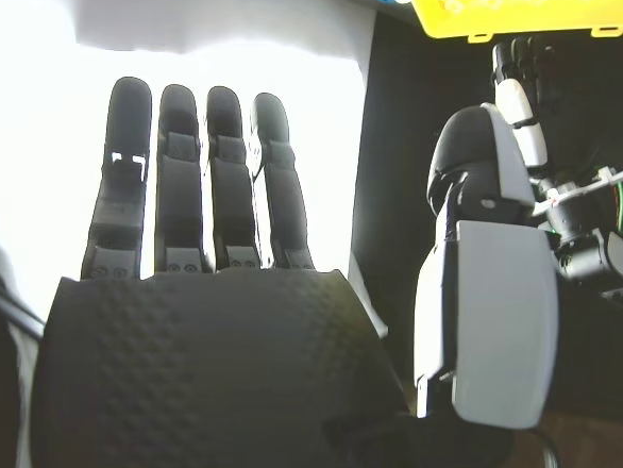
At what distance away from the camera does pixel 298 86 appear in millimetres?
517

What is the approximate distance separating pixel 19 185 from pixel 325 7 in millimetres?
481

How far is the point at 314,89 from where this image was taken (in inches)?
21.07

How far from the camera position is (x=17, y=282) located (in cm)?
36.1

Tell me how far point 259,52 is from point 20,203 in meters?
0.35

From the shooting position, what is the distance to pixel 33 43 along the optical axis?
32.2cm

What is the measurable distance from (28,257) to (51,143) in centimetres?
13.1

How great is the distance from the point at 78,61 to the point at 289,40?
0.918ft

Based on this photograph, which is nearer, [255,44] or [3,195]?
[3,195]

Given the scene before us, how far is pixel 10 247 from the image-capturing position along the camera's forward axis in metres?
0.35

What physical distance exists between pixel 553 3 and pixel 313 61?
1.024 feet

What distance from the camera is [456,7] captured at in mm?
374

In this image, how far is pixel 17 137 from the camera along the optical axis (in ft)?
1.09

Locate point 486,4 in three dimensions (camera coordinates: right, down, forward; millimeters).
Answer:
(186, -245, 355)

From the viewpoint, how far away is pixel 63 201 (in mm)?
368

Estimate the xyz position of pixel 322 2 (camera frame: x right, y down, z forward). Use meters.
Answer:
(0.017, -0.354, 0.512)

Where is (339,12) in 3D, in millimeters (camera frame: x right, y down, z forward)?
(45, -354, 534)

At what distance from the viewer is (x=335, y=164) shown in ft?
1.96

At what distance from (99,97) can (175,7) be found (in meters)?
0.14

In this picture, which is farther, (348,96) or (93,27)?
(348,96)
